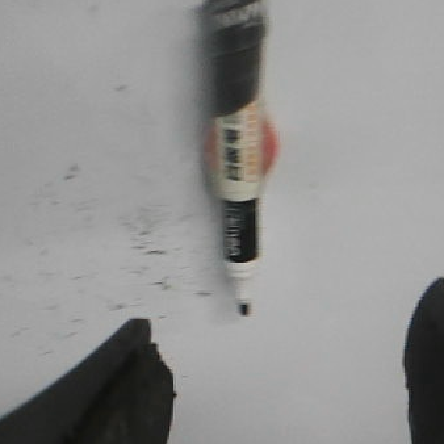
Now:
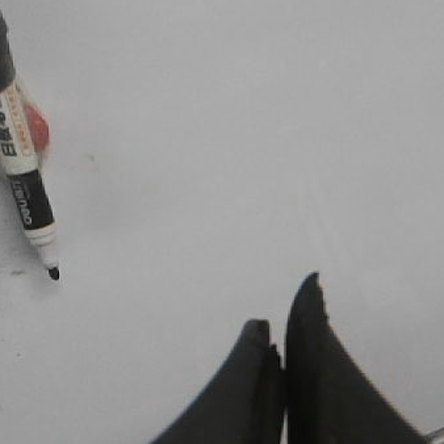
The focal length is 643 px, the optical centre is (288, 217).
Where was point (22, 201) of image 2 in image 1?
[233, 230]
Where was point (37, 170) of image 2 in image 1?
[258, 198]
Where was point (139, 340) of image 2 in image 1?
[312, 390]
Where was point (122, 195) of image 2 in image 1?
[336, 233]
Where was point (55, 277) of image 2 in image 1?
[243, 313]
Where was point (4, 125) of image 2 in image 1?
[235, 145]
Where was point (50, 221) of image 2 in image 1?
[256, 255]
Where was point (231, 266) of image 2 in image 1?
hidden
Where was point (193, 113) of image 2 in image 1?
[441, 155]
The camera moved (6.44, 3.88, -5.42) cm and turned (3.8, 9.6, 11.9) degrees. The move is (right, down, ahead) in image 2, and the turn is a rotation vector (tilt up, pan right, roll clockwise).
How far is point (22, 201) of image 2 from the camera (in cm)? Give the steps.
Same point in image 1: (233, 230)
Lens distortion: small
Without the rotation = (233, 230) rotated by (-3.8, -9.6, -11.9) degrees = (131, 296)
Disparity in x = 131 - 22 = 109 px
Pixels from centre = 131 - 288 = -157 px
Depth = (focal length * move right - pixels from centre * move ahead) / disparity = (643 * 6.44 - (-157) * (-5.42)) / 109 = (4140.92 - 850.94) / 109 = 3289.98 / 109 = 30.2 cm
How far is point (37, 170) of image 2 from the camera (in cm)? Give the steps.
Same point in image 1: (258, 198)
Lens distortion: small
Without the rotation = (258, 198) rotated by (-3.8, -9.6, -11.9) degrees = (150, 259)
Disparity in x = 150 - 37 = 113 px
Pixels from centre = 150 - 288 = -138 px
Depth = (focal length * move right - pixels from centre * move ahead) / disparity = (643 * 6.44 - (-138) * (-5.42)) / 113 = (4140.92 - 747.96) / 113 = 3392.96 / 113 = 30.0 cm
